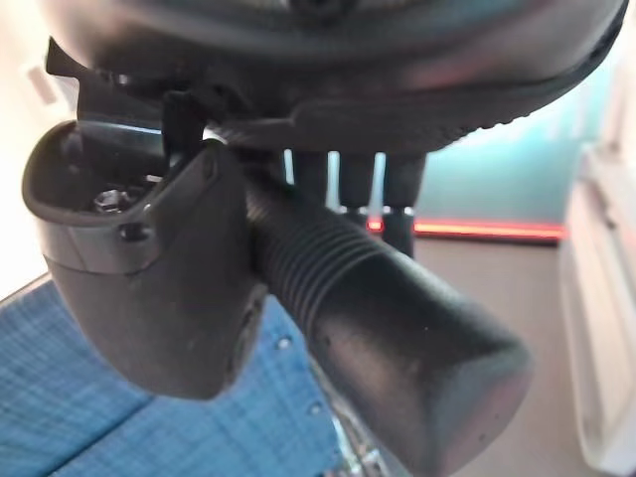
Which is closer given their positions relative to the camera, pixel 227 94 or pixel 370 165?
pixel 227 94

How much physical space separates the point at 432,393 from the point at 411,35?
5.2 cm

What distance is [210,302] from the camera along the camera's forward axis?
63 mm

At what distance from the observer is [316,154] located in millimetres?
96

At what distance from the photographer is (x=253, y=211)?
75mm

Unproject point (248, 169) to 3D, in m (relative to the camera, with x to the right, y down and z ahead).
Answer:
(-0.020, -0.023, 0.086)

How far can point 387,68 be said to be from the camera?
0.045 metres

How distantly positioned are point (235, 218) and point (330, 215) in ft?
0.072

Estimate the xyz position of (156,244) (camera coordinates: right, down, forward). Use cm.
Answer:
(-2.8, -0.1, 5.2)

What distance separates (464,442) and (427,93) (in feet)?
0.182

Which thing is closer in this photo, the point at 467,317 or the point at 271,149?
the point at 467,317

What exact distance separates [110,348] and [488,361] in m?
0.071

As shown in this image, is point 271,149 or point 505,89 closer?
point 505,89

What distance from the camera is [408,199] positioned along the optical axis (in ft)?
0.364

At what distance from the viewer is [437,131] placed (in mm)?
61

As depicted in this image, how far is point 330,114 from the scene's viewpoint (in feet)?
0.177

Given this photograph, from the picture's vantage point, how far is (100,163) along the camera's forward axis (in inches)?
2.14

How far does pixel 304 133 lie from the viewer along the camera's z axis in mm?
62

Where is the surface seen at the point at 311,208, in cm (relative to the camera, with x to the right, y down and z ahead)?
(-0.1, -1.0, 7.3)

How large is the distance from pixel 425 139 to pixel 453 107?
16 mm
